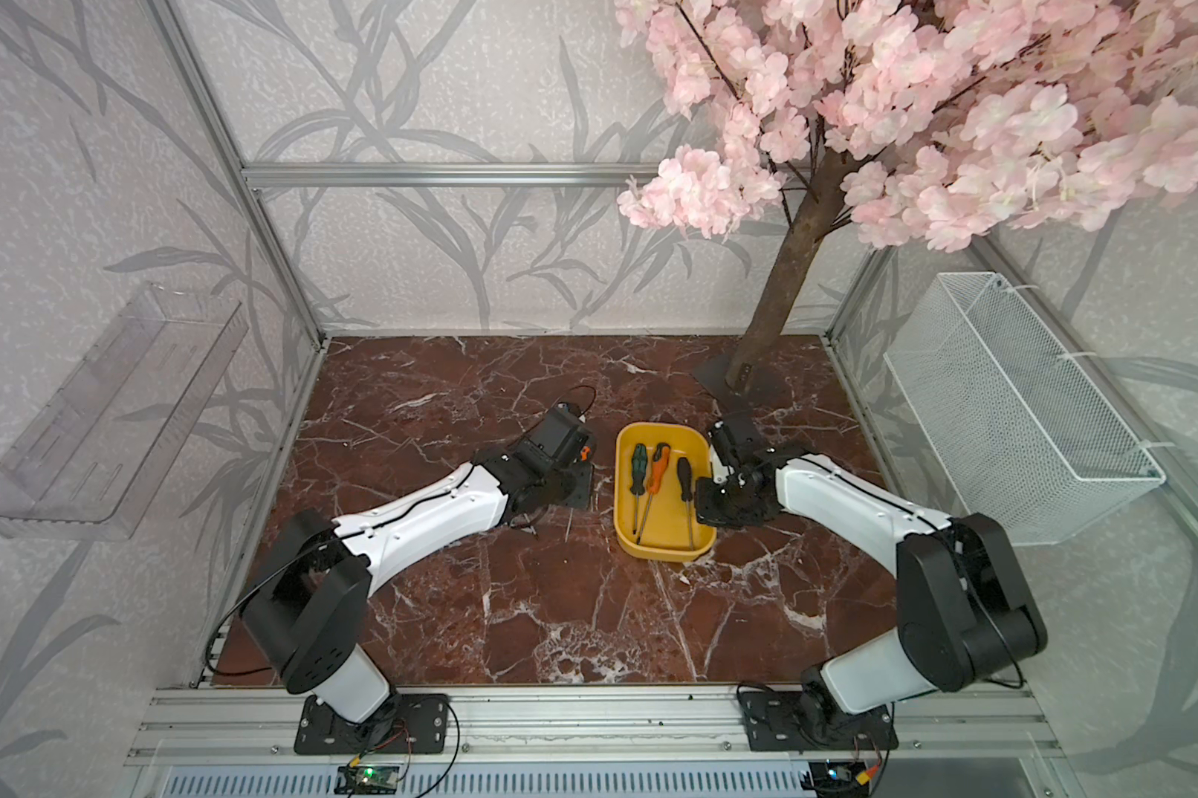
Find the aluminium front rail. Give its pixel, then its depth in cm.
(493, 726), 76.2 cm
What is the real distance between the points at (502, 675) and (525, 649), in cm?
4.8
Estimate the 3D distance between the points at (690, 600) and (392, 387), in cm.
70.1
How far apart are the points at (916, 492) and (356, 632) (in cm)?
100.4
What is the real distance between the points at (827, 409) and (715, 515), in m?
0.452
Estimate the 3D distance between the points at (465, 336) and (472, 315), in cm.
5.3
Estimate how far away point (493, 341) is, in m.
1.223
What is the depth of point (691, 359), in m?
1.187
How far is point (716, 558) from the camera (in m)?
0.906
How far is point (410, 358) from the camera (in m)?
1.190
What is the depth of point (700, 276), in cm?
116.6
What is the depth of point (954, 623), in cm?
44.1
